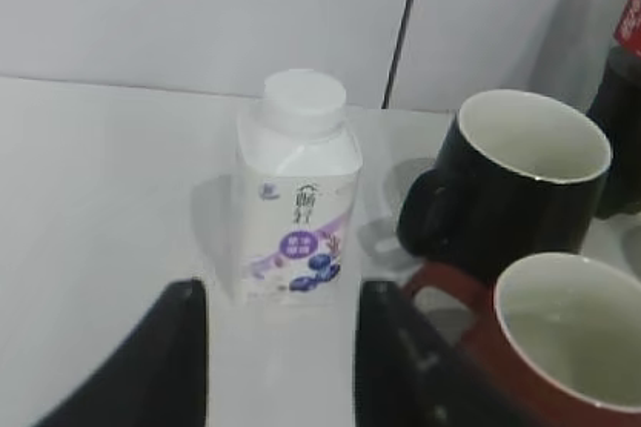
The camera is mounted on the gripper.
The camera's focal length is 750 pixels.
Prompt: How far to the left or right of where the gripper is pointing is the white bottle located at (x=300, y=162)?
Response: right by 1.2 centimeters

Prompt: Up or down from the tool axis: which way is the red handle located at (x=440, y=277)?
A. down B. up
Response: A.

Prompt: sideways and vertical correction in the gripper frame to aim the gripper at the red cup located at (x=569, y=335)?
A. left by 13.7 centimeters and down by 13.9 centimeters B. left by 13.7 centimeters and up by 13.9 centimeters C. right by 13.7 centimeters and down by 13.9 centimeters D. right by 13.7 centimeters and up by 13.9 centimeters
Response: C.

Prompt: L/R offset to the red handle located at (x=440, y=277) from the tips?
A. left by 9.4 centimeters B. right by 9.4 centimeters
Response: B.

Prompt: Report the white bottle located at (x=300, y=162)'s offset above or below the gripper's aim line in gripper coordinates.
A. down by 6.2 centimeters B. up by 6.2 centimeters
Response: A.

